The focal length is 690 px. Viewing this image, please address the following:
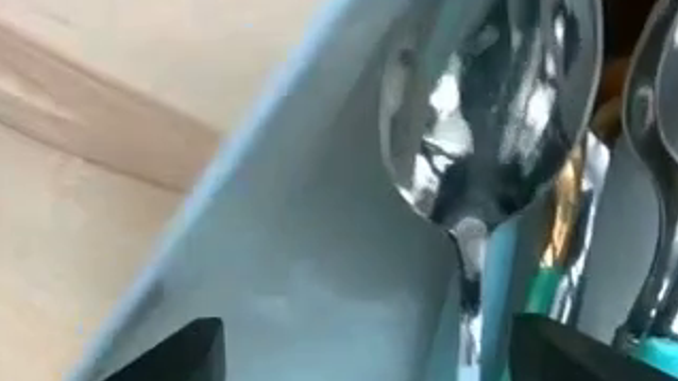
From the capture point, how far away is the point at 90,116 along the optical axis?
0.154m

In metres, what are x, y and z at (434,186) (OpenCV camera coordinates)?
(0.016, -0.001, 0.120)

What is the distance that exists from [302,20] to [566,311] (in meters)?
0.079

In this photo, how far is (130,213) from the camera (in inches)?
6.15

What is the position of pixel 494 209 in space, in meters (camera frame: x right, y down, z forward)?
(0.026, 0.003, 0.119)

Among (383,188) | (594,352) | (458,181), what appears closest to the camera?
(594,352)

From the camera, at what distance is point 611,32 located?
5.59 inches

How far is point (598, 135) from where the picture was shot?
13.2cm

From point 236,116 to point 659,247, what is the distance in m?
0.088

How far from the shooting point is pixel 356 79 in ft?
0.487

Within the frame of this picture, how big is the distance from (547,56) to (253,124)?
0.210 ft

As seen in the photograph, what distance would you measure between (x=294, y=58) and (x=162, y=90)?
0.030 meters

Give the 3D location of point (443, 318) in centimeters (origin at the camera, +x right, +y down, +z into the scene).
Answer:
(2.3, 2.8, 15.1)

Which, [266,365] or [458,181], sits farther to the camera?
[266,365]

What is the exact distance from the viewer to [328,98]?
0.149m

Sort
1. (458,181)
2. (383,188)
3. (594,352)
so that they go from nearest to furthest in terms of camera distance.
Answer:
(594,352) < (458,181) < (383,188)

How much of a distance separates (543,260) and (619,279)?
0.017m

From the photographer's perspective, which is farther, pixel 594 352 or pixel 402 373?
pixel 402 373

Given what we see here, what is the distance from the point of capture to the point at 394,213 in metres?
0.150

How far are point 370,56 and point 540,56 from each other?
1.65 inches

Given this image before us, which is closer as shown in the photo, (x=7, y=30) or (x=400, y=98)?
(x=400, y=98)

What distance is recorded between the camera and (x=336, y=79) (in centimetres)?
14.9

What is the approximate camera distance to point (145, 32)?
0.150 meters
